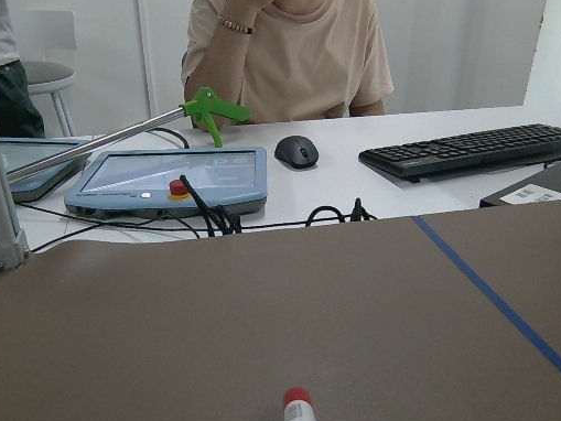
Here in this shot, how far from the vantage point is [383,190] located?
83.0 centimetres

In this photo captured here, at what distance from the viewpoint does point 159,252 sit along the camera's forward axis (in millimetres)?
456

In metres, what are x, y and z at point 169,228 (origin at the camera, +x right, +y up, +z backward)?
(-0.154, -0.025, -0.698)

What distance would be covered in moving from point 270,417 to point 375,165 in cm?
66.9

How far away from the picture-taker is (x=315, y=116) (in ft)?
3.989

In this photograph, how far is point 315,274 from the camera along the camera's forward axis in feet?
1.394

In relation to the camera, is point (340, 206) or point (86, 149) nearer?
point (340, 206)

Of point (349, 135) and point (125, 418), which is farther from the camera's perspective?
point (349, 135)

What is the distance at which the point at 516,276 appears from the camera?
428mm

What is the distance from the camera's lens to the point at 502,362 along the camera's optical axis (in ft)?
1.098

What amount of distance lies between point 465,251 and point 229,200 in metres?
0.362

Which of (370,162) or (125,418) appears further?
(370,162)

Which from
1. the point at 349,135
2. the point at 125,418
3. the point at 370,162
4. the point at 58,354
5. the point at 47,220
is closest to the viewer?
the point at 125,418

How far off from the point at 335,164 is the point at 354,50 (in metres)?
0.409

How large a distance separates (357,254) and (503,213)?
18.0cm

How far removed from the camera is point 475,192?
822 millimetres

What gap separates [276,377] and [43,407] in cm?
14.0

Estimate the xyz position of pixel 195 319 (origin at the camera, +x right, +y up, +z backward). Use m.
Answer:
(-0.063, -0.080, -0.372)

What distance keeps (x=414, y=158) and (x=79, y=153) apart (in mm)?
564

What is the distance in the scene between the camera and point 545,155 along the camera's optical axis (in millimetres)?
960

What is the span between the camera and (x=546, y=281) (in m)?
0.420

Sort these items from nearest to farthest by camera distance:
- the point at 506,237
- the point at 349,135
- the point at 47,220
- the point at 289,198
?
the point at 506,237, the point at 47,220, the point at 289,198, the point at 349,135

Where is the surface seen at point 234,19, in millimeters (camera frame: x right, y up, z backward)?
(-92, 378, -1013)
